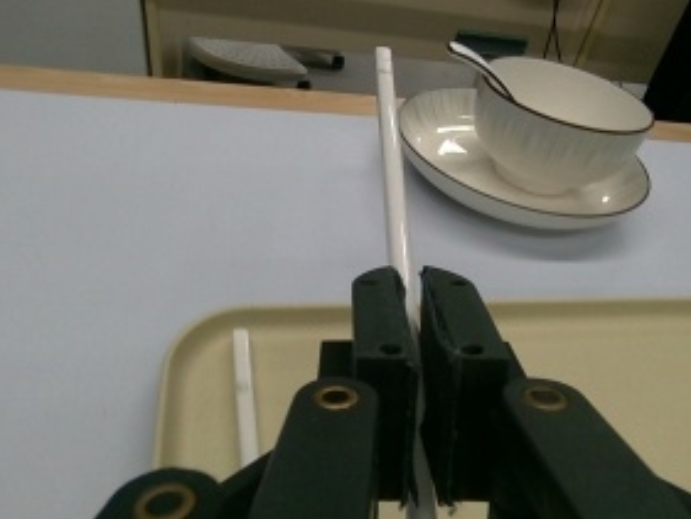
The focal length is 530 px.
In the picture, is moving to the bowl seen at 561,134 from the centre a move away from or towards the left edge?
away from
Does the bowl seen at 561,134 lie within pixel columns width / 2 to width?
yes
